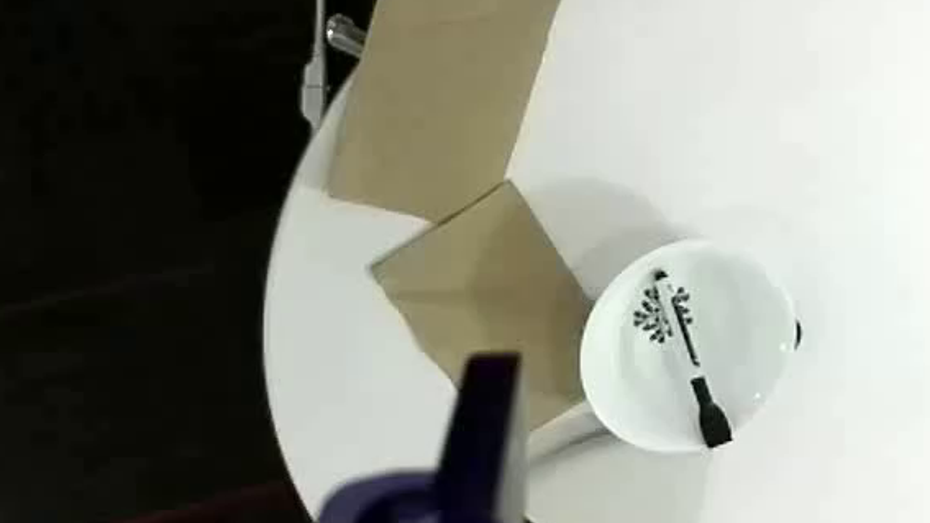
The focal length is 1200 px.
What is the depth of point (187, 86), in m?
1.346
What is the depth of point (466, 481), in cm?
12.5
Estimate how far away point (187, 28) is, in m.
1.323
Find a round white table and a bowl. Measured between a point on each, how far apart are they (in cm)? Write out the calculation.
Round white table: at (870, 81), depth ≈ 82.1 cm
Bowl: at (625, 379), depth ≈ 78.6 cm
Offset in the image plane ≈ 26.1 cm
Depth offset = 82.1 - 78.6 = 3.5 cm
Straight-line distance = sqrt(offset in the image plane^2 + depth offset^2) = sqrt(26.1^2 + 3.5^2) = 26.3 cm
